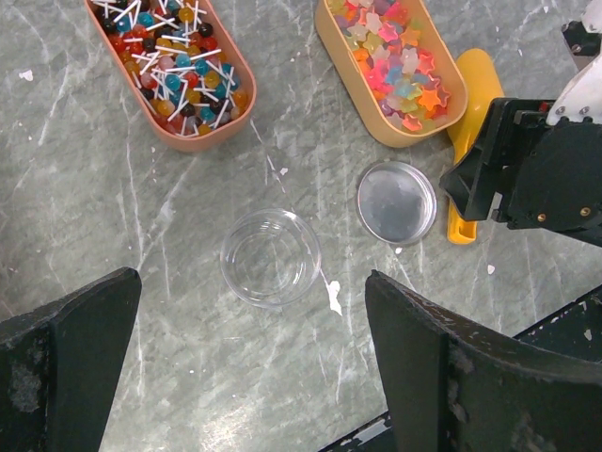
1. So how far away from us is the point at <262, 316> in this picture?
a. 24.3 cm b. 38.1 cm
b.
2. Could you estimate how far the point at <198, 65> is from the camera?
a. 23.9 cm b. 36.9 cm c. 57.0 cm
b.
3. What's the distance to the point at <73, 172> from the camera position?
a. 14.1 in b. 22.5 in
a.
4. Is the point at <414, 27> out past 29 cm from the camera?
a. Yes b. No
a.
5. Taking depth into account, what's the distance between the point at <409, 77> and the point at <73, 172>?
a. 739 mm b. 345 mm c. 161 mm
b.
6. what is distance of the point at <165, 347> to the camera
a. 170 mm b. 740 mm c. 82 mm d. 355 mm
d.
